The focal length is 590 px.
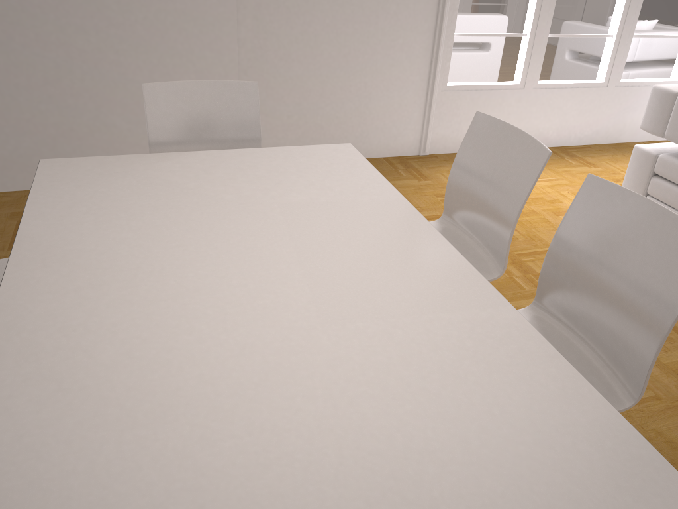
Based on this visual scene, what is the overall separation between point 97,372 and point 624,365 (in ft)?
4.40

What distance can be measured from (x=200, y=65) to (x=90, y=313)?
2565 mm

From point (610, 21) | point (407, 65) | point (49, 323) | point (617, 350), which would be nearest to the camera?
point (49, 323)

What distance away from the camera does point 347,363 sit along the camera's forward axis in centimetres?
124

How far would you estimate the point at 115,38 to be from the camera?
11.0 ft

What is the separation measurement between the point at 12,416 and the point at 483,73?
4115 mm

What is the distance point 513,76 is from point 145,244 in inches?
146

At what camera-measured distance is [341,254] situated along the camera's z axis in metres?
1.65

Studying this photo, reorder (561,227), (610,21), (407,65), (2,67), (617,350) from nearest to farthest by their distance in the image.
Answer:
(617,350), (561,227), (2,67), (407,65), (610,21)

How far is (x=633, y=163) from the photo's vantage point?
3.48 m

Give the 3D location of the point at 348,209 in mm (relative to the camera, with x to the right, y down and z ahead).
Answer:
(31, -106, 1912)

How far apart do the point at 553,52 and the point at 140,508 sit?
456 centimetres

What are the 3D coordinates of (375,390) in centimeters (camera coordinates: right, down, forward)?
(7, 30, 117)

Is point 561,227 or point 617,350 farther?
point 561,227

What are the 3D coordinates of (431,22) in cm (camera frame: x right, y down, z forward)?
(64, -153, 409)

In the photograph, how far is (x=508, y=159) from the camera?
2.12 m

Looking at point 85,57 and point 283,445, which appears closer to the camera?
point 283,445

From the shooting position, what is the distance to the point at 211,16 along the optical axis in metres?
3.46

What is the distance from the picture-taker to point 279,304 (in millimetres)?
1417

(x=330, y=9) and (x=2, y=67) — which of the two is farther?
(x=330, y=9)

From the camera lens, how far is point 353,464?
1.01 metres

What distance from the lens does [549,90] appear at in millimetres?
4660

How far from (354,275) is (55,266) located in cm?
77
